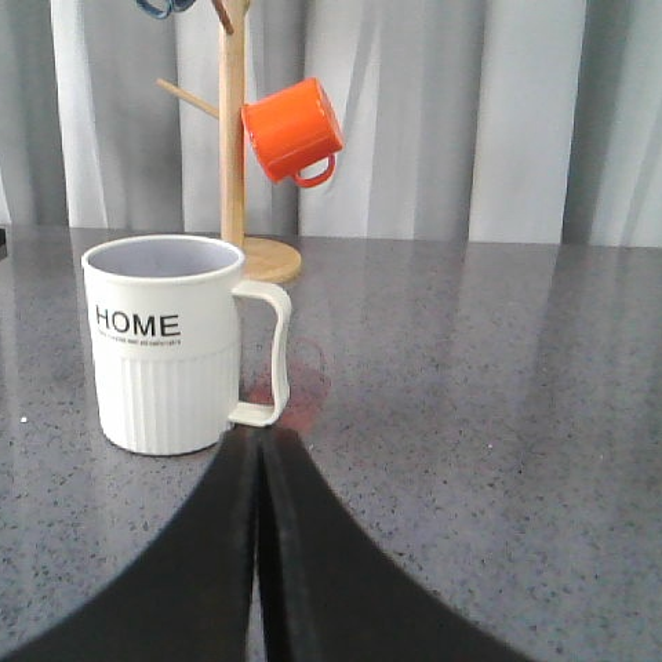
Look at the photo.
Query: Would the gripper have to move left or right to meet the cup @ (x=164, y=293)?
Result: Left.
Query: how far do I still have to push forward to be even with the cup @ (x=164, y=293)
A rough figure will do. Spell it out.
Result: Twenty centimetres.
